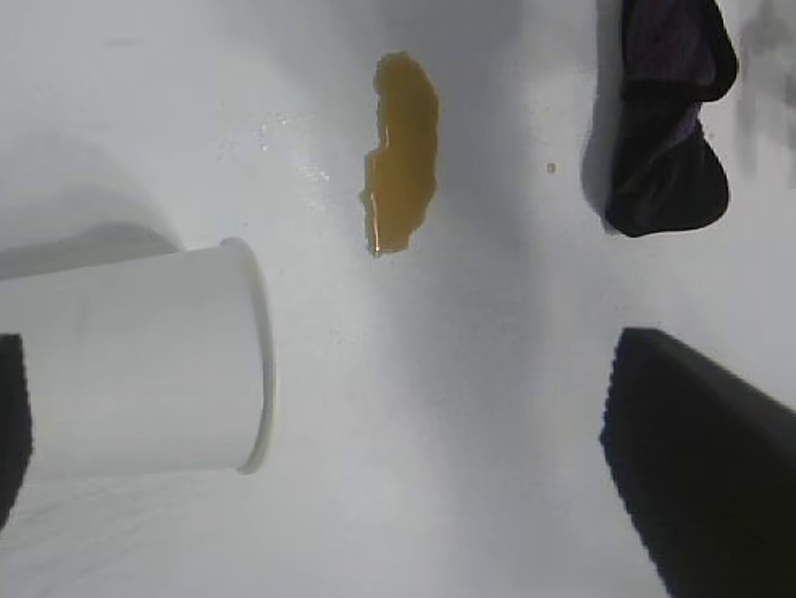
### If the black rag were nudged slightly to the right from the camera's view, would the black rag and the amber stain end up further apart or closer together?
further apart

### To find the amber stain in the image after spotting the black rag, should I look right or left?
left

